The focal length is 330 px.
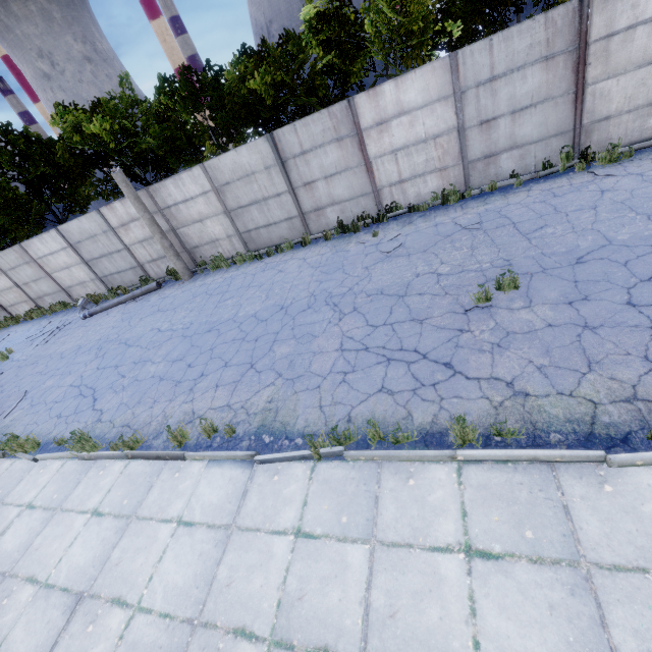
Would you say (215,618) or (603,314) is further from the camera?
(603,314)

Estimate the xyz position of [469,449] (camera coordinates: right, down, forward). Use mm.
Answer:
(1775, 1535, 4043)

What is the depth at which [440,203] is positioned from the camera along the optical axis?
10.7 metres

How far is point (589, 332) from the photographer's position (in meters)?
4.89

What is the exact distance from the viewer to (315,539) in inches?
157

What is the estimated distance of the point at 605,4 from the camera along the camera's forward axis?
7.45 metres

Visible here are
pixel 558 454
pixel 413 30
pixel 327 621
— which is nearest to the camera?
pixel 327 621

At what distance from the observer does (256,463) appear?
16.9 ft

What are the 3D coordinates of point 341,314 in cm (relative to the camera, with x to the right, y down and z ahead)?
(37, -28, 771)

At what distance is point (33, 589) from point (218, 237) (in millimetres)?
11778

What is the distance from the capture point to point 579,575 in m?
2.95

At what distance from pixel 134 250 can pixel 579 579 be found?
17593 mm

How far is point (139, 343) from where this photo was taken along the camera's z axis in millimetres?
10695

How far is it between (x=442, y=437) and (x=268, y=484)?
261 cm

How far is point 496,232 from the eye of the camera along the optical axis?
807cm

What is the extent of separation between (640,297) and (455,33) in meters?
11.7

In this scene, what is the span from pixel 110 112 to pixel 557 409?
21.7 m

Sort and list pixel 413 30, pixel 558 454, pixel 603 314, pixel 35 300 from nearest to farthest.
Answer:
pixel 558 454 < pixel 603 314 < pixel 413 30 < pixel 35 300

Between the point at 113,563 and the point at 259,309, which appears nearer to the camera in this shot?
the point at 113,563

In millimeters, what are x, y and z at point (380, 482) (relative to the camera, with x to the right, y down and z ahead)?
(712, 2042, 4258)

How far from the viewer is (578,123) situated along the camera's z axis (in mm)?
9008

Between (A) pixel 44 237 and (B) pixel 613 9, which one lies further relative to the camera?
(A) pixel 44 237

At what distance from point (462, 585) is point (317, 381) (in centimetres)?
368
